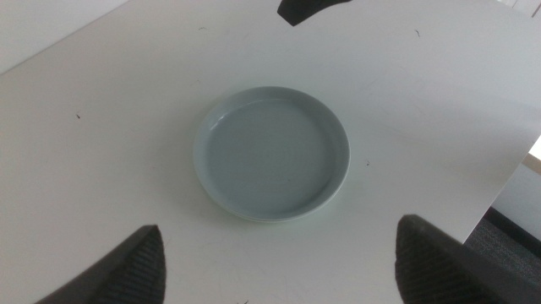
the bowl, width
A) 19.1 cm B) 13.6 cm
A
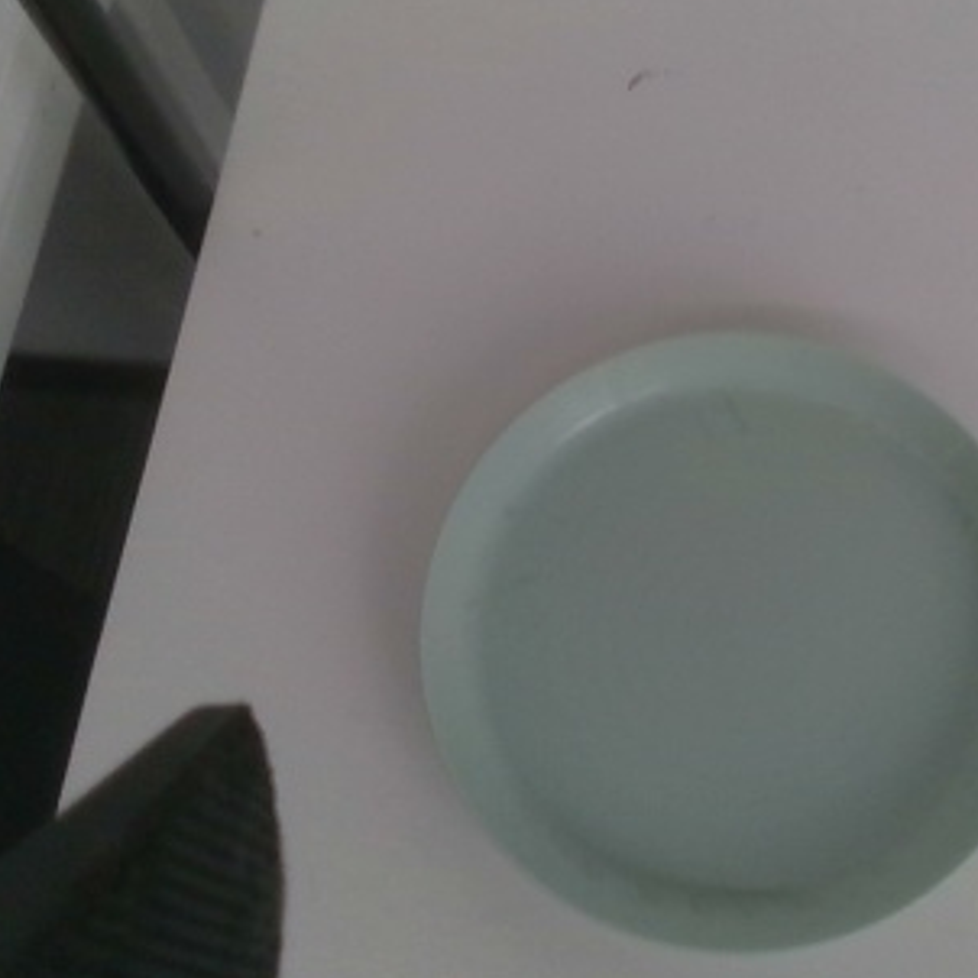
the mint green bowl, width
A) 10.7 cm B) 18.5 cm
B
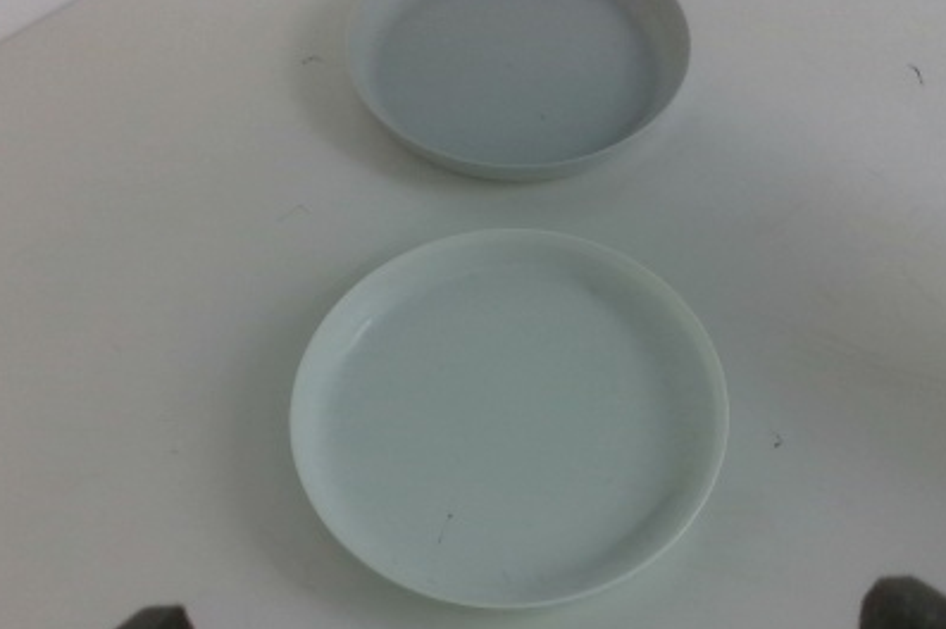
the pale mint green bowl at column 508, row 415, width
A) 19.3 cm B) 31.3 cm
A
